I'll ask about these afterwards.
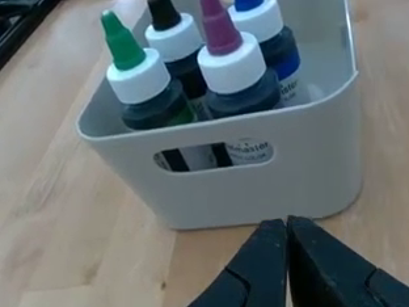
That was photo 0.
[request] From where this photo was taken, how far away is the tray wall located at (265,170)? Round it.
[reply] 20 cm
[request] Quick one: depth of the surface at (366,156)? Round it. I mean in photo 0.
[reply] 25 cm
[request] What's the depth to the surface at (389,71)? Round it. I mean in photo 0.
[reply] 29 cm
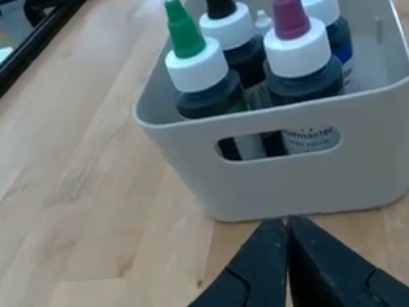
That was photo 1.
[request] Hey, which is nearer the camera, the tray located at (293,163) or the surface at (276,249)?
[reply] the surface at (276,249)
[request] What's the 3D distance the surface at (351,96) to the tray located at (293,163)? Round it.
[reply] 5 cm
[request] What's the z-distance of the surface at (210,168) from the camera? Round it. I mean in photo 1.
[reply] 21 cm
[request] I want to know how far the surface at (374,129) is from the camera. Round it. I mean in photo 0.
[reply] 26 cm
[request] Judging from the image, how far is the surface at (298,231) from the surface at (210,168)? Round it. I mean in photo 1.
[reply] 12 cm
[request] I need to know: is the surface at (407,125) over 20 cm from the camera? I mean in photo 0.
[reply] yes
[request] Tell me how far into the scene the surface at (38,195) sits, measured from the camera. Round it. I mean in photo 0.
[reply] 34 cm
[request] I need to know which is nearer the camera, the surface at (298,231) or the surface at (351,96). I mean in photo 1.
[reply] the surface at (298,231)
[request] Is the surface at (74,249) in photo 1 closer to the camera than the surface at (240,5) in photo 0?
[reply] no
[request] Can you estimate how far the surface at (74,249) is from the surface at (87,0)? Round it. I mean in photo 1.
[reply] 53 cm
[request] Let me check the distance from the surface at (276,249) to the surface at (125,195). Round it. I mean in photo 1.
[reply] 23 cm
